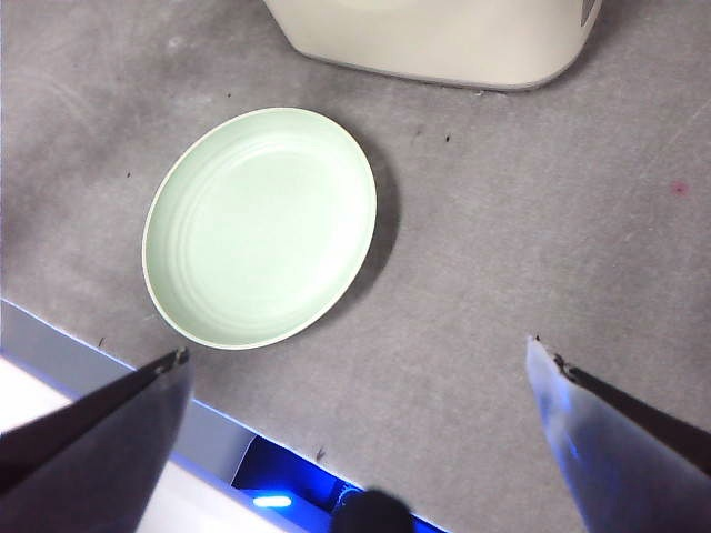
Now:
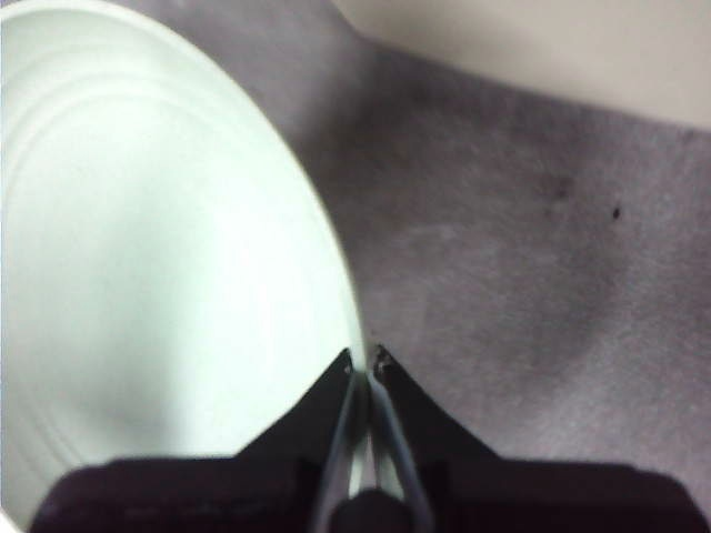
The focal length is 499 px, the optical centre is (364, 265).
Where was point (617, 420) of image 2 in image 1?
[454, 245]
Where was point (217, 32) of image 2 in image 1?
[203, 64]
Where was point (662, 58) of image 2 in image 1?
[448, 41]
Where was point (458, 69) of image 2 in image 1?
[359, 73]
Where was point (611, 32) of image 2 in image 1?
[422, 28]
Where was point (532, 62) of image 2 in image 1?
[394, 57]
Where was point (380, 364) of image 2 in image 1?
on the gripper
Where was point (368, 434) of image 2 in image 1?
on the gripper
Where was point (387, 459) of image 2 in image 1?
on the gripper
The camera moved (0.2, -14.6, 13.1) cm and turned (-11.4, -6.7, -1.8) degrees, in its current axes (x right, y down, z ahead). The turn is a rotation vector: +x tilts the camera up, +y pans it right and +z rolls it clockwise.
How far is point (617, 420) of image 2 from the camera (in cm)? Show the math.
In image 1: (454, 245)
Lens distortion: small
Corrected for the turn = (454, 245) rotated by (11.4, 6.7, 1.8) degrees = (522, 145)
Parallax in y = 145 - 420 = -275 px
Pixels from centre = 145 - 265 = -120 px
Depth = (focal length * move down - pixels from centre * move ahead) / parallax = (499 * (-14.6) - (-120) * 13.1) / (-275) = (-7285.4 - (-1572)) / (-275) = -5713.4 / (-275) = 20.8 cm
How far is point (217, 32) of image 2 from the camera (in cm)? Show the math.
In image 1: (203, 64)
Lens distortion: small
Corrected for the turn = (203, 64) rotated by (11.4, 6.7, 1.8) degrees = (260, -59)
Parallax in y = -59 - 32 = -91 px
Pixels from centre = -59 - 265 = -324 px
Depth = (focal length * move down - pixels from centre * move ahead) / parallax = (499 * (-14.6) - (-324) * 13.1) / (-91) = (-7285.4 - (-4244.4)) / (-91) = -3041 / (-91) = 33.4 cm
